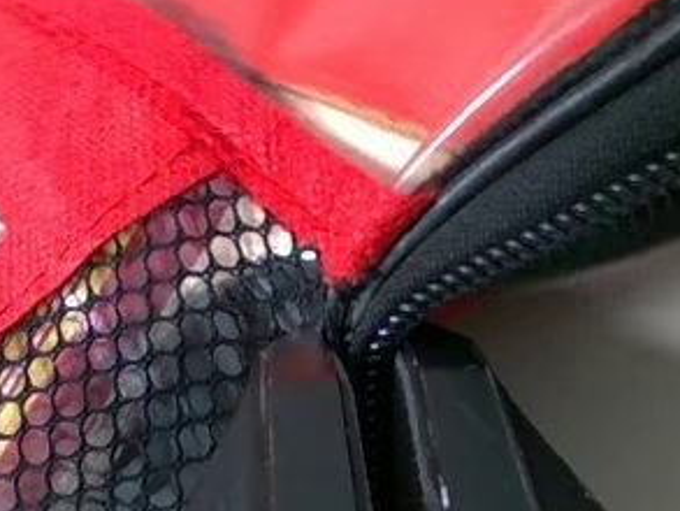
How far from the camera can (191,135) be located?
10.6 cm

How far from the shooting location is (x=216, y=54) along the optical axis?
111 mm

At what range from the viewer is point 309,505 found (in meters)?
0.07

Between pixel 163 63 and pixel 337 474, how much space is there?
6.3 centimetres

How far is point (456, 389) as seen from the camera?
0.08 m

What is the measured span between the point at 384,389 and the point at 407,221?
0.01 meters

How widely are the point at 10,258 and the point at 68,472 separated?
0.03 meters

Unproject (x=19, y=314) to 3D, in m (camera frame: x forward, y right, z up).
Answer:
(0.112, -0.040, -0.007)

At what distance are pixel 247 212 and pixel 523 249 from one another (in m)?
0.03

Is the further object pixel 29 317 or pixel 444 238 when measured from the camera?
pixel 29 317

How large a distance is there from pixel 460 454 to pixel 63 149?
0.228 ft

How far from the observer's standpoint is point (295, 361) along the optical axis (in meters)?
0.08

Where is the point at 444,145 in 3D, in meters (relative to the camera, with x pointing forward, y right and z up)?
(0.093, 0.010, 0.011)

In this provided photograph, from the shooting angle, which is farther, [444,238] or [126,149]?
[126,149]

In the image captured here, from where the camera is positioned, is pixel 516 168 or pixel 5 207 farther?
pixel 5 207

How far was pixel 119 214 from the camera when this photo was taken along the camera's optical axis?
108 mm

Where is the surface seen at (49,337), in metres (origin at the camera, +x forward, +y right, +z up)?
(0.109, -0.035, -0.010)

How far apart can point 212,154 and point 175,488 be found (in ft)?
0.12

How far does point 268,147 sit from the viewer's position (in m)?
0.10

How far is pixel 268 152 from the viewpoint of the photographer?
100 millimetres

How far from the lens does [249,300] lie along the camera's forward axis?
3.83 inches
